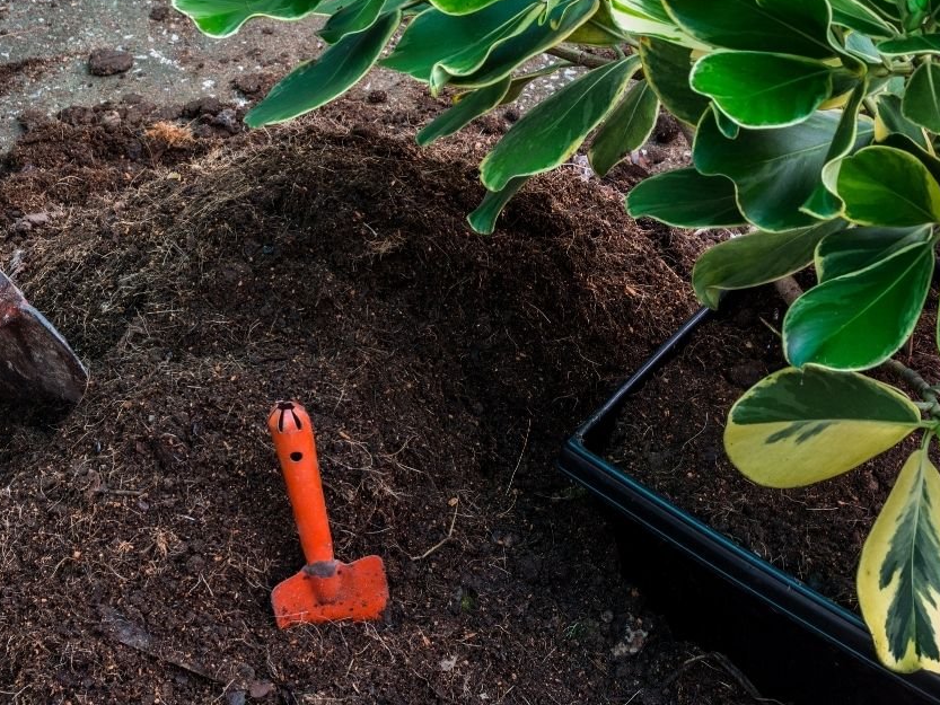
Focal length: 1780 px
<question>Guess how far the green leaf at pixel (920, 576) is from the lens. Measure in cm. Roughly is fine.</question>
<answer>117 cm from the camera.</answer>
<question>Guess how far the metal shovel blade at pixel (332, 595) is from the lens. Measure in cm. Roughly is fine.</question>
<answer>136 cm from the camera.</answer>
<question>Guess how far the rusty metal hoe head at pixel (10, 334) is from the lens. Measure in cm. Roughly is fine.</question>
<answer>148 cm from the camera.</answer>
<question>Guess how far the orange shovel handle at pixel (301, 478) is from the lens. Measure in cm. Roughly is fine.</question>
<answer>131 cm from the camera.</answer>
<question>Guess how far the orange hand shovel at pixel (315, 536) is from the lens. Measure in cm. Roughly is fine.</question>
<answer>134 cm from the camera.</answer>
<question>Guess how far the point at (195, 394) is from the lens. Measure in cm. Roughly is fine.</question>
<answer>146 cm from the camera.</answer>
